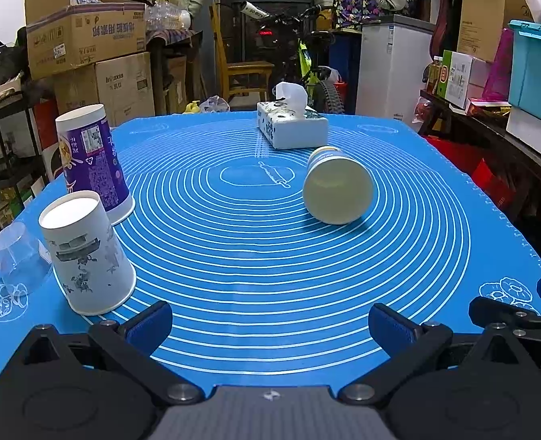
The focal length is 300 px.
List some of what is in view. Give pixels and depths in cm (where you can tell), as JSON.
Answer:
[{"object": "clear plastic cup", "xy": [19, 257]}, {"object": "blue mat", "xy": [256, 259], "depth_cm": 25.2}, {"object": "white printed cup", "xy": [85, 249], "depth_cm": 17.4}, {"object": "purple cup", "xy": [91, 161], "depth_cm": 25.3}, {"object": "white fridge", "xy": [391, 66], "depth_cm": 128.2}, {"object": "paper cup", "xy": [336, 186], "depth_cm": 27.4}]

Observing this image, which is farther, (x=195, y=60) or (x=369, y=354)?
(x=195, y=60)

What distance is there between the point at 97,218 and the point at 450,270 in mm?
293

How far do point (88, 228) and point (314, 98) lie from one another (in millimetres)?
983

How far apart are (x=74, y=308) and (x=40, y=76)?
103.2 cm

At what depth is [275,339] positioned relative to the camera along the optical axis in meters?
0.186

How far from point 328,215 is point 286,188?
0.275 ft

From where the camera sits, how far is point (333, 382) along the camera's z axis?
0.521 ft

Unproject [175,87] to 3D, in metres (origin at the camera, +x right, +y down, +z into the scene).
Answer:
(-0.538, -0.755, 1.524)

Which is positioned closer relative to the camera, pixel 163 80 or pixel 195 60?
pixel 163 80

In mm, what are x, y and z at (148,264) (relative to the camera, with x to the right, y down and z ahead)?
(-106, 38, 245)

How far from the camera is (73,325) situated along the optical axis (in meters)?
0.183

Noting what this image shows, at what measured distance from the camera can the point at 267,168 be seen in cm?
40.4

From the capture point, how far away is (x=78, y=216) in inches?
6.64

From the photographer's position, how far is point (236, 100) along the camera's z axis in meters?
2.401

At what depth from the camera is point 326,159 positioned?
268 mm

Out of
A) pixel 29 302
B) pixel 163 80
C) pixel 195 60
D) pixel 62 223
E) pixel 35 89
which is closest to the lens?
pixel 62 223

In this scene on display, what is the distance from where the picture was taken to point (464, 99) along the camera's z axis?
2.756ft
